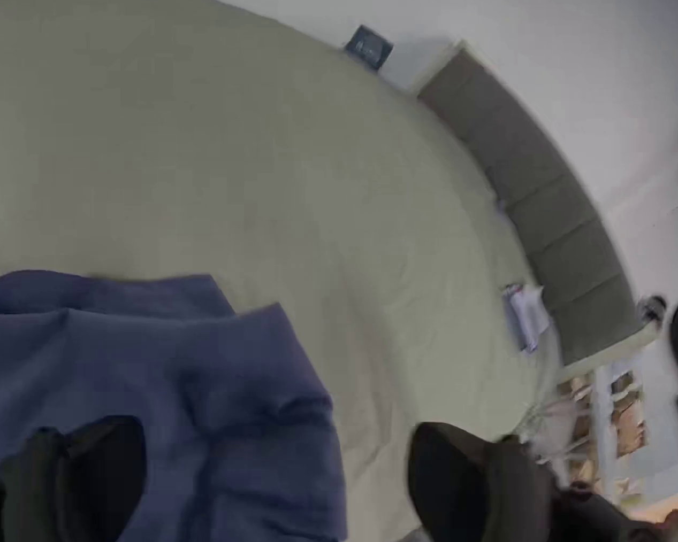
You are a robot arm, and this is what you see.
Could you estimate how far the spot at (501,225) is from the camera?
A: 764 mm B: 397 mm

A: 764 mm

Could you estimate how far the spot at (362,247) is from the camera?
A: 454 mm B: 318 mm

B: 318 mm

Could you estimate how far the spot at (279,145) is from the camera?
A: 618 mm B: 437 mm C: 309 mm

C: 309 mm

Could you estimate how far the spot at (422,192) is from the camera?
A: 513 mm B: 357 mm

A: 513 mm

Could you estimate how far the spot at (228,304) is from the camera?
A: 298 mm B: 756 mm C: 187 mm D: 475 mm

C: 187 mm

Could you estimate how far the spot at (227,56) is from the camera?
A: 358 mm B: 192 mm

A: 358 mm

